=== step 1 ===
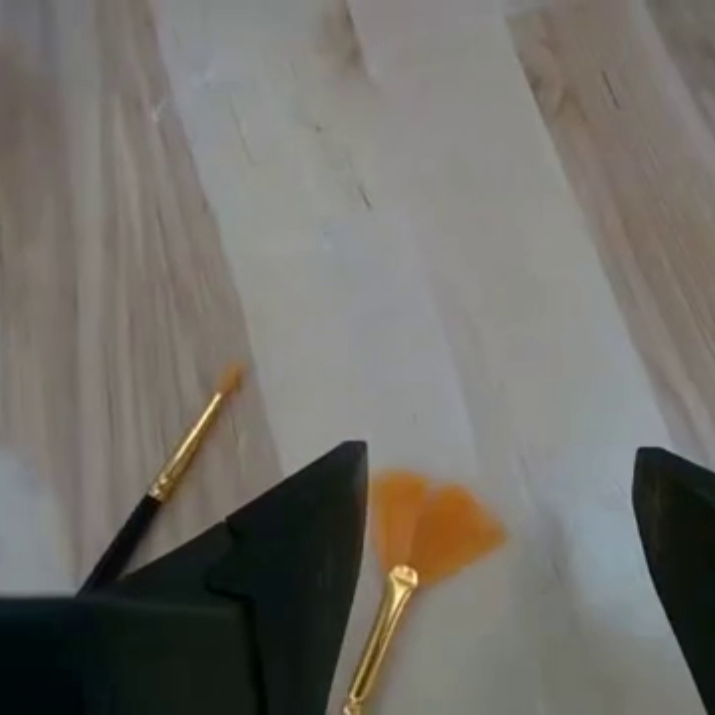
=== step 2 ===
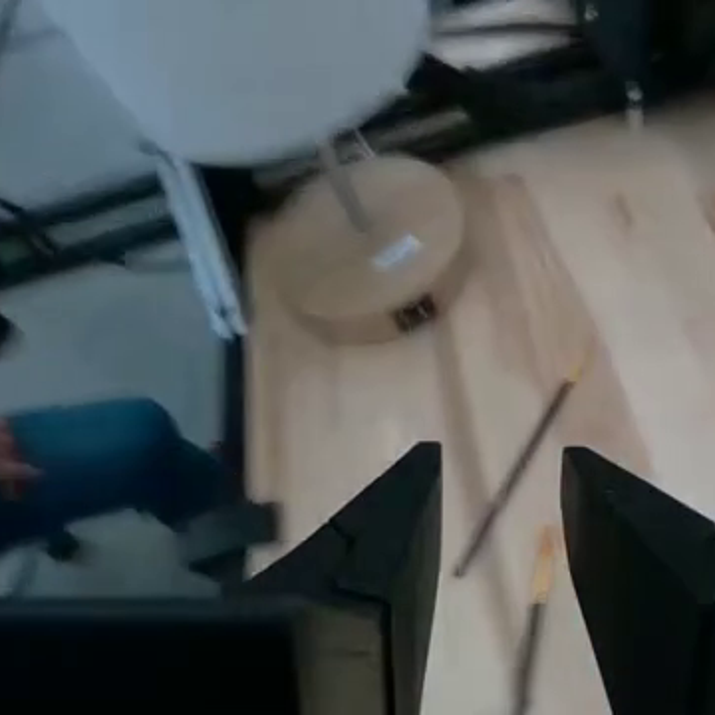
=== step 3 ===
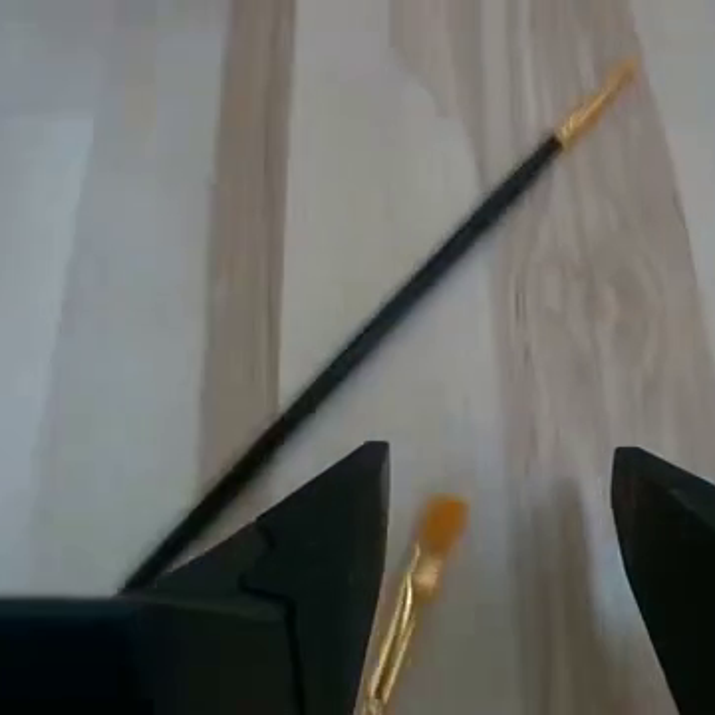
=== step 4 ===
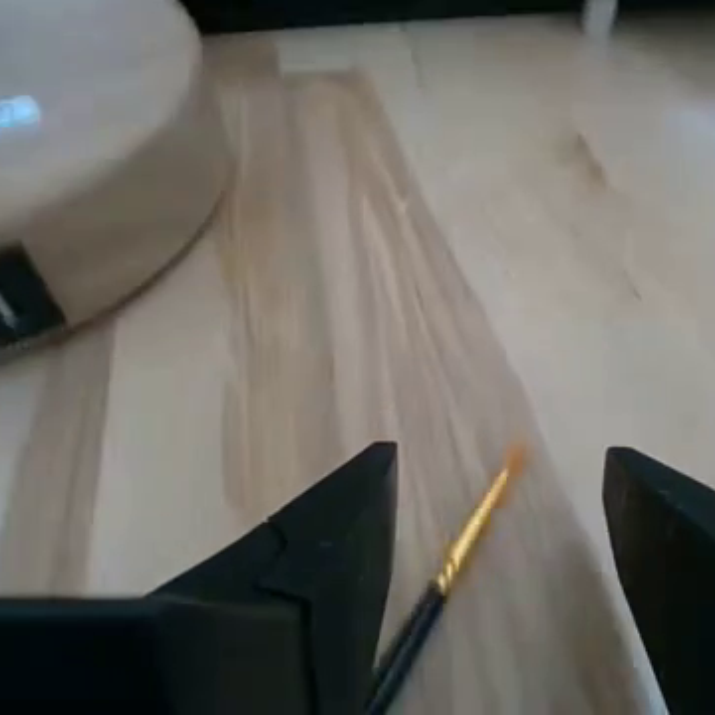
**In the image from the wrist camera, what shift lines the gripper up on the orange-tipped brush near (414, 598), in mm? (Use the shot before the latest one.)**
left by 16 and down by 24

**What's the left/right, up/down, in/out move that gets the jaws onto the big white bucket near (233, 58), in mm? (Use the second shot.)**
left by 95, up by 79 and forward by 187

